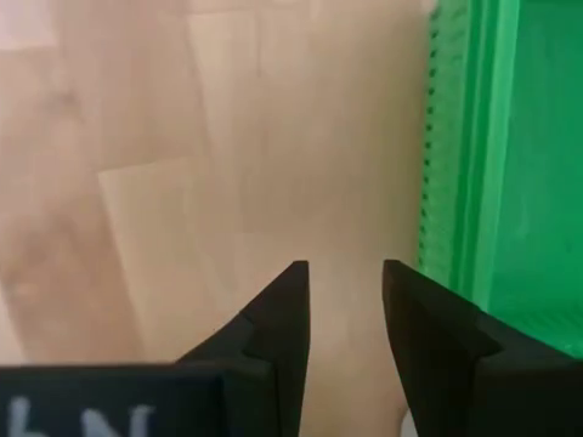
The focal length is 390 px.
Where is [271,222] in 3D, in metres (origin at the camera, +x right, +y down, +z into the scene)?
(-0.008, 0.002, 0.164)

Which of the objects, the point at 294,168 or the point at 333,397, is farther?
the point at 333,397

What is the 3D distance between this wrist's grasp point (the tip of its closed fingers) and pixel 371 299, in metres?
0.070

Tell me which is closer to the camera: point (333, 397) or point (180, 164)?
point (180, 164)

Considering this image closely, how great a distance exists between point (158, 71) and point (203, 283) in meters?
0.085

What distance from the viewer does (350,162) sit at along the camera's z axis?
0.526 feet

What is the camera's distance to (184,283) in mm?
166

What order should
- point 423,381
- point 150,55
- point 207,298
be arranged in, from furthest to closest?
point 207,298 > point 150,55 > point 423,381

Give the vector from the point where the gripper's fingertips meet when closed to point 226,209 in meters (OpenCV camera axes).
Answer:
(-0.043, -0.023, 0.053)

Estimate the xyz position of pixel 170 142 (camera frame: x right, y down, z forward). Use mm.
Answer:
(-46, -29, 154)

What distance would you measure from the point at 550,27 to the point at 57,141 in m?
0.199

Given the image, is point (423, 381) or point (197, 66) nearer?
point (423, 381)

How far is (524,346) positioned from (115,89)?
0.151 m

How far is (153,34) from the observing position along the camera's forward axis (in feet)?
0.479

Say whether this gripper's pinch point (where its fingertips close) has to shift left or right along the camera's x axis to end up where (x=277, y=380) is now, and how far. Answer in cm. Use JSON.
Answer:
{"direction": "left", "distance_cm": 1.9}

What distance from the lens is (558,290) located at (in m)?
0.178

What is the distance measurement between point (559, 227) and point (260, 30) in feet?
0.508

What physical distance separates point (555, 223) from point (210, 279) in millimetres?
156

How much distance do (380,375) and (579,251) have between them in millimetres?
110

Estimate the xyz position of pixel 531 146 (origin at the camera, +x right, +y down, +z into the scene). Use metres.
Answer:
(0.103, -0.031, 0.163)

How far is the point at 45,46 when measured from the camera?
0.473ft

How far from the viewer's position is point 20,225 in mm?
157

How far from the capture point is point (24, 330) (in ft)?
0.544

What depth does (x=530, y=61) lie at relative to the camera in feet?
0.510

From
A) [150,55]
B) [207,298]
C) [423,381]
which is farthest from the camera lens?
[207,298]

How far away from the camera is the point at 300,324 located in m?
0.084

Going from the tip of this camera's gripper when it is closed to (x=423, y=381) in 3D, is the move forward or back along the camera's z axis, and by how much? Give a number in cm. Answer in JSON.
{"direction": "back", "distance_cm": 3.1}
